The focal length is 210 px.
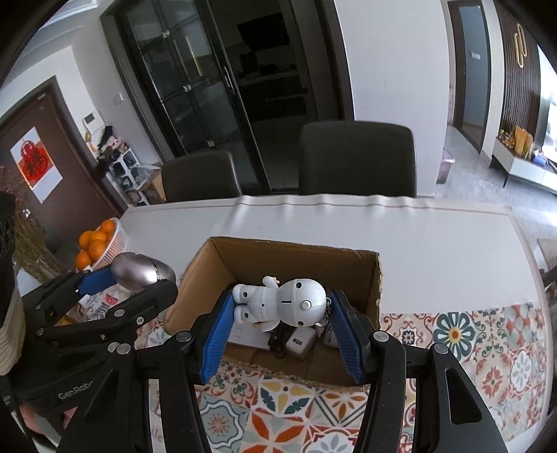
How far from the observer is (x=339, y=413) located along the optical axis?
0.749 feet

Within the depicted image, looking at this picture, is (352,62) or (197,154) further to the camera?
(352,62)

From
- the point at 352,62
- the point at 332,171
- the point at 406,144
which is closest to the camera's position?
the point at 406,144

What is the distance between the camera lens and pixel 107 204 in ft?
5.541

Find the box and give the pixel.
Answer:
(374,279)

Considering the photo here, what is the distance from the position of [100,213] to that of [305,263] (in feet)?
7.755

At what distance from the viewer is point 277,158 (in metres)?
2.177

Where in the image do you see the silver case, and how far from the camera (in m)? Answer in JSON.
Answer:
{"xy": [139, 272], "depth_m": 0.121}

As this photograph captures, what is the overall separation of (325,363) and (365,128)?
2.009 feet

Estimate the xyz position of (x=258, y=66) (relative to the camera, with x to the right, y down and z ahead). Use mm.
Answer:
(-345, -2618, 2455)

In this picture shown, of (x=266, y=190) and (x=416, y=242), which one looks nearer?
(x=416, y=242)

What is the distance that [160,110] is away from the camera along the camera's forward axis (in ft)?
4.268

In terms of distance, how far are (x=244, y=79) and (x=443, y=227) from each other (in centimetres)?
335.0

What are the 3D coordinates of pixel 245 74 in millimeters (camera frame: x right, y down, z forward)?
(-554, -2576, 2571)

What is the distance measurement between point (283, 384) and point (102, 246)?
64.2cm

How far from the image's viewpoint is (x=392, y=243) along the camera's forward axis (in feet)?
1.300

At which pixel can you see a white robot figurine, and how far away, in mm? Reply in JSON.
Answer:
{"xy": [282, 303], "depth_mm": 104}

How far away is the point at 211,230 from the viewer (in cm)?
54.9

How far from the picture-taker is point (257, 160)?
5.243ft

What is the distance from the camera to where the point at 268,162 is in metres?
2.172
